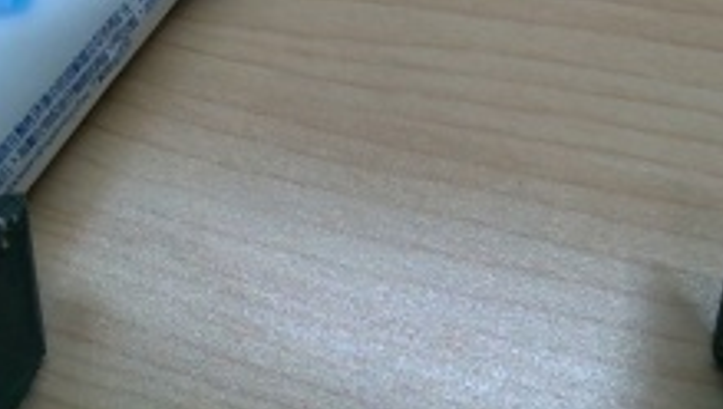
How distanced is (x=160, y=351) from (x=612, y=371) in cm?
6.2

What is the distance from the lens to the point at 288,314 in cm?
10.2

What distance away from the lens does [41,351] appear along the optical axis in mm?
86

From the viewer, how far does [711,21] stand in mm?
128

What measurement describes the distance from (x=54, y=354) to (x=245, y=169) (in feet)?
0.13

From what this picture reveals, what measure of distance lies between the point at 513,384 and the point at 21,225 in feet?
0.22

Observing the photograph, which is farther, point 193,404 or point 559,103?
point 559,103

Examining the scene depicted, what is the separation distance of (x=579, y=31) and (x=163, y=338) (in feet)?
0.28

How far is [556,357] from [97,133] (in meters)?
0.08

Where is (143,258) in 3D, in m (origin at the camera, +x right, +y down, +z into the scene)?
(-0.032, 0.008, 0.104)

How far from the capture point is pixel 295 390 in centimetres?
9.8

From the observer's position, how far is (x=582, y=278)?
0.351 feet

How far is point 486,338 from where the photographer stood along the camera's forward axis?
4.04 inches

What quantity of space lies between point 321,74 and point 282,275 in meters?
0.04

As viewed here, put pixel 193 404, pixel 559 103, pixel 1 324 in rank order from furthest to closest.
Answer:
1. pixel 559 103
2. pixel 193 404
3. pixel 1 324

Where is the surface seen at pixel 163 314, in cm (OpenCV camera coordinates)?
(-2.8, 1.6, 10.1)

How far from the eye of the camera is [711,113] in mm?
120

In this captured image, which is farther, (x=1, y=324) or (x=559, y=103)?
(x=559, y=103)

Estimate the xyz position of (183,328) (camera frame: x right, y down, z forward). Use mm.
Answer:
(-25, 17, 101)

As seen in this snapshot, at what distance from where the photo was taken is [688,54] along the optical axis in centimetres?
12.5

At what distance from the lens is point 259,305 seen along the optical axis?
0.10m

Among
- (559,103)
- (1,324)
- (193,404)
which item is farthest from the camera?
(559,103)
